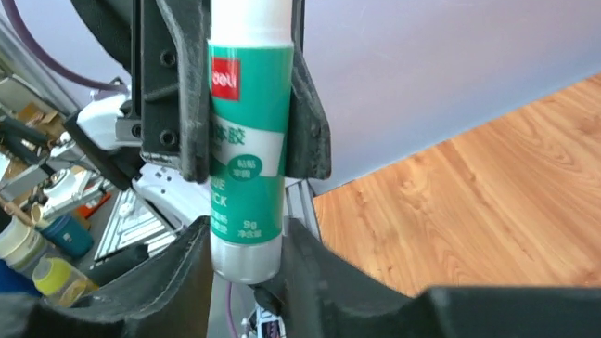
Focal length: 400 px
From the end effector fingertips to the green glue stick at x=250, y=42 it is 0.08 m.
